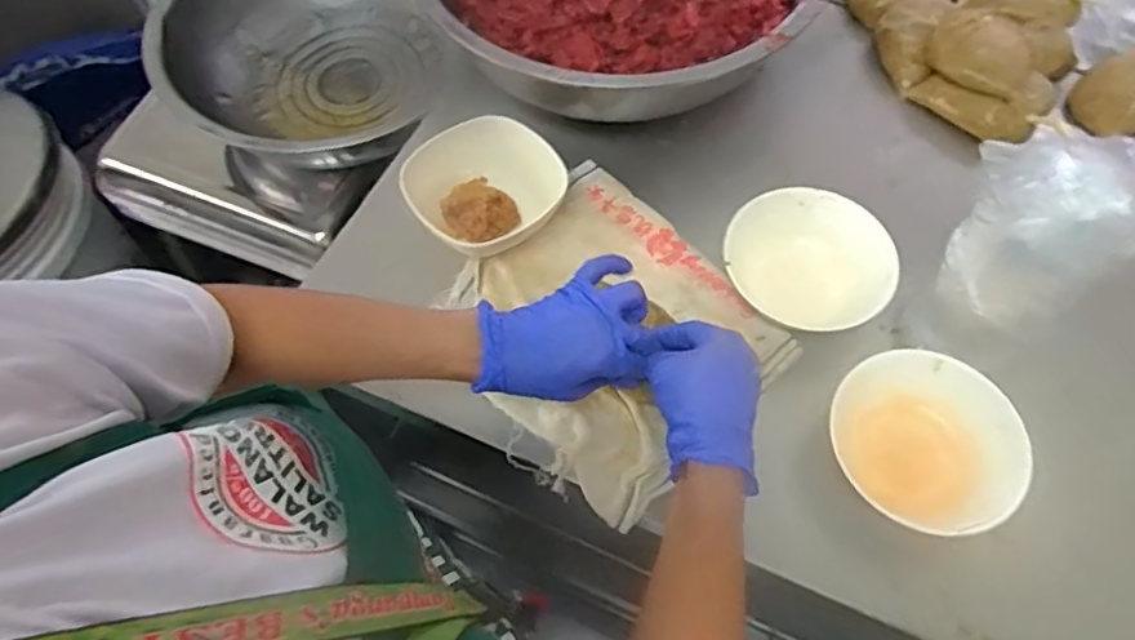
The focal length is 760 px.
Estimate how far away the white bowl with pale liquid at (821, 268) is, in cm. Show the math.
Edges: (722, 258), (898, 258)
Real span ≈ 15.5 cm
Apparent span = 898 − 722 = 176 px
Distance = focal length × real span / apparent span = 760 × 15.5 / 176 = 66.9 cm
